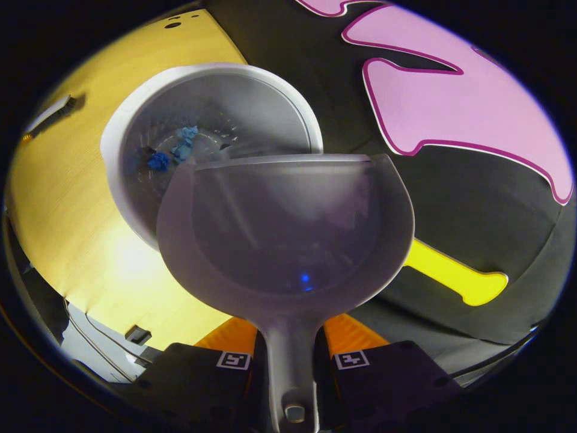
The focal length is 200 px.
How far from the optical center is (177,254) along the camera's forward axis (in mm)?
128

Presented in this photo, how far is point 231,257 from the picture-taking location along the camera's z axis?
0.154 m

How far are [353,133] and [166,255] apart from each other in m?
0.303

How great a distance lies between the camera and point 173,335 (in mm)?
370

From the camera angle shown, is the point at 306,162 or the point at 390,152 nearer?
the point at 306,162

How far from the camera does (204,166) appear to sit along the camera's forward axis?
0.174m

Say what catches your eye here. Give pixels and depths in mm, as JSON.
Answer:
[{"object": "grey dustpan", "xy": [286, 234], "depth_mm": 166}]

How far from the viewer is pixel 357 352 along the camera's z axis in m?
0.062

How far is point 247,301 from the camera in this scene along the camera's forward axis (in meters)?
0.123

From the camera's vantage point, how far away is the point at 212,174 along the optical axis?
0.173 meters

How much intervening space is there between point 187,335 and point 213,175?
54.7 centimetres

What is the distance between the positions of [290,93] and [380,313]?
0.672 metres

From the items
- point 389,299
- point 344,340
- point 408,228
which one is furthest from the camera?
point 389,299

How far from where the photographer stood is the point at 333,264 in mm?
154

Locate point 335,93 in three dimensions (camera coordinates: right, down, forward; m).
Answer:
(0.072, -0.215, 0.231)

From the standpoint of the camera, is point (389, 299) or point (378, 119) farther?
point (389, 299)

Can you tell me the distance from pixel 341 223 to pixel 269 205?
0.067 metres

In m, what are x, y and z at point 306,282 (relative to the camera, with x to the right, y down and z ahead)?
(0.015, 0.061, 0.147)
